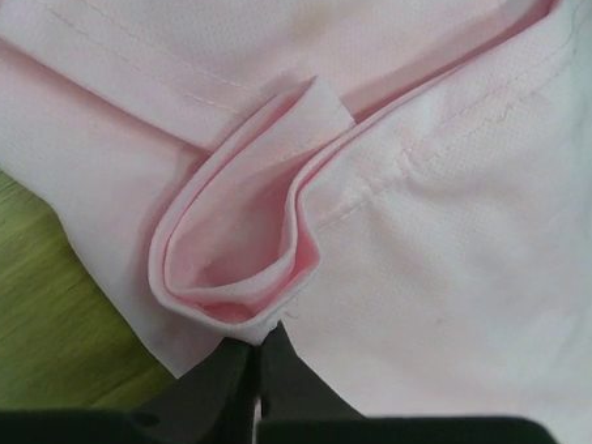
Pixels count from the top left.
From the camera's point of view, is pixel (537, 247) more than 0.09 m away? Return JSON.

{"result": true}

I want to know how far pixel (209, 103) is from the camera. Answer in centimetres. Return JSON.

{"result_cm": 13.3}

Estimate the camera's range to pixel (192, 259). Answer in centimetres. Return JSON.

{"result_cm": 13.7}

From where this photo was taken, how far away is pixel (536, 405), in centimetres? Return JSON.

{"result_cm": 20.4}

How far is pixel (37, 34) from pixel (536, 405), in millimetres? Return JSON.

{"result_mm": 213}

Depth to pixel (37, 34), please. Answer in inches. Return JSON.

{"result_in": 4.5}

